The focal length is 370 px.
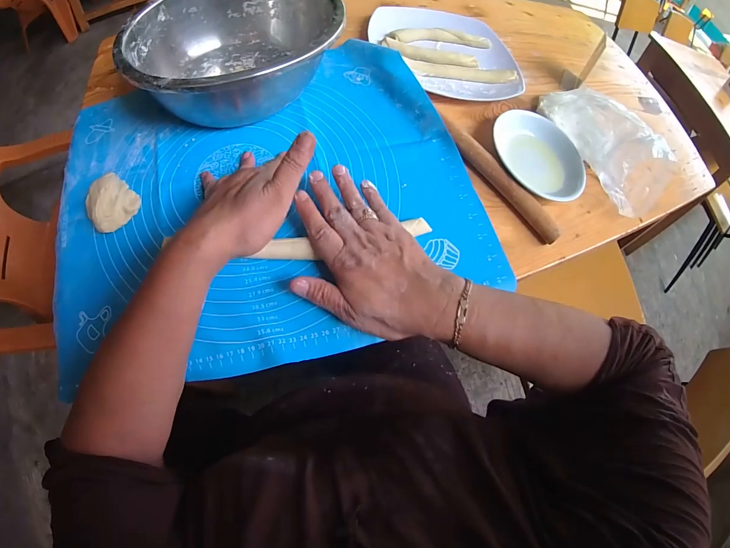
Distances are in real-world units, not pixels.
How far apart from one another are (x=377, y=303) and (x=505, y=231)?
18.5 cm

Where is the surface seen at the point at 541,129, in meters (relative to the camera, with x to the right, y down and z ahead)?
(0.232, -0.177, 0.406)

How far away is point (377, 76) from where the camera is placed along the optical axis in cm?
42.6

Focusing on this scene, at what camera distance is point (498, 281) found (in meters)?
0.364

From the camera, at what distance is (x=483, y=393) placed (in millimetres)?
1022

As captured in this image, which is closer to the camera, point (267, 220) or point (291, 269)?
point (267, 220)

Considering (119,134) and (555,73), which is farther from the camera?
(555,73)

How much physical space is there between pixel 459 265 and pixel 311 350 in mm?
169

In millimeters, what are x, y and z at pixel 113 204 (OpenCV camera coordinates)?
(-258, -67, 308)

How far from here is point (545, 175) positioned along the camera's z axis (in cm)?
38.5

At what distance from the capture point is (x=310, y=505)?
8.98 inches

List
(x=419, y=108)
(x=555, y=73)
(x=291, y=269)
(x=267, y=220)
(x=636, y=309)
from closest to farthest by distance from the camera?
(x=267, y=220) < (x=291, y=269) < (x=419, y=108) < (x=555, y=73) < (x=636, y=309)

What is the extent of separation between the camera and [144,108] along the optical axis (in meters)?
0.376

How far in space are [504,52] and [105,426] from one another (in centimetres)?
68.0

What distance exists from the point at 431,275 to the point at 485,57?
16.10 inches

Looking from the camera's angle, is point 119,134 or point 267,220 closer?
point 267,220

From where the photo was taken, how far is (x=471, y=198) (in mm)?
392

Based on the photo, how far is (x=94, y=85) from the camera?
384mm

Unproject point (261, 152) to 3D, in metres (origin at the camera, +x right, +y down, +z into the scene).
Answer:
(-0.113, -0.133, 0.377)

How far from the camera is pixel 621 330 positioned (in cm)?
26.0

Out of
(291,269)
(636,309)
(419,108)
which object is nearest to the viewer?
(291,269)

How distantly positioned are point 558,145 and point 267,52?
1.367 feet

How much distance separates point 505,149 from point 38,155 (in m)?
1.463
